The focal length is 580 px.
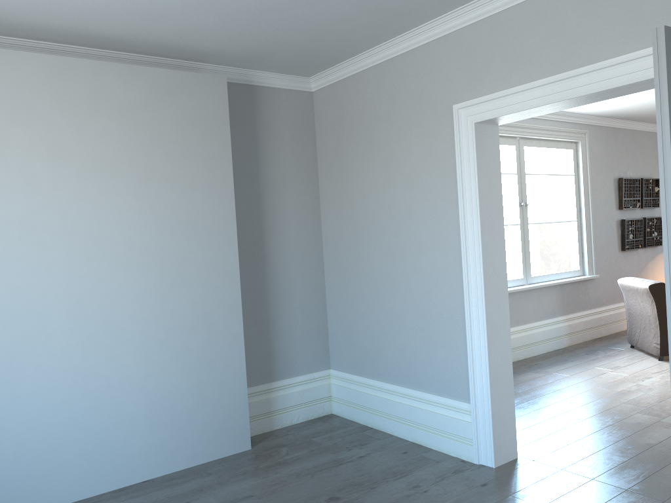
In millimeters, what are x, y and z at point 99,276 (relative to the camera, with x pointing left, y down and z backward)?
(1417, 170, -3495)

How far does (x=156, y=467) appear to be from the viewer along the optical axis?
12.1ft

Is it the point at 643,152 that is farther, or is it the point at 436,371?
the point at 643,152

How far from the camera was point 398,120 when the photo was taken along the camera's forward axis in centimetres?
399

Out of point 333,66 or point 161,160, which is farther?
point 333,66

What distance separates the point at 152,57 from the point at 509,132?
391cm

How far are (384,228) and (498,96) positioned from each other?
129cm

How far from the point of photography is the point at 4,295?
10.5ft

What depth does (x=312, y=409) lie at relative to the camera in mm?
4656

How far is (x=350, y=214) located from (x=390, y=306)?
80cm

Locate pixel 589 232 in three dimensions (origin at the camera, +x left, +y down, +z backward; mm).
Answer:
(-3126, -192, -7154)

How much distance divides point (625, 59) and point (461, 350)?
1881mm

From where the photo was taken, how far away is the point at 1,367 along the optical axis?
318 centimetres

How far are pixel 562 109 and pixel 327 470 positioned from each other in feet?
8.34

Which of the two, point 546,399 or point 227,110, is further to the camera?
point 546,399

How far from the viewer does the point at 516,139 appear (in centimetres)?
643

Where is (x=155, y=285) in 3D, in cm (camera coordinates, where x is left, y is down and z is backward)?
(114, 24, -369)

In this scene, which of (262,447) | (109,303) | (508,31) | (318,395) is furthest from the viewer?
(318,395)

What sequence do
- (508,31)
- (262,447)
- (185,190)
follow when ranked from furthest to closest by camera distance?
(262,447), (185,190), (508,31)

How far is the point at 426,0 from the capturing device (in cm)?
327

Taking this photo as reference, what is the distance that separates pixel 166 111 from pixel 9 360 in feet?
5.75

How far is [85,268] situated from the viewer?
136 inches

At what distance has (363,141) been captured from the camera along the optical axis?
4.31 m
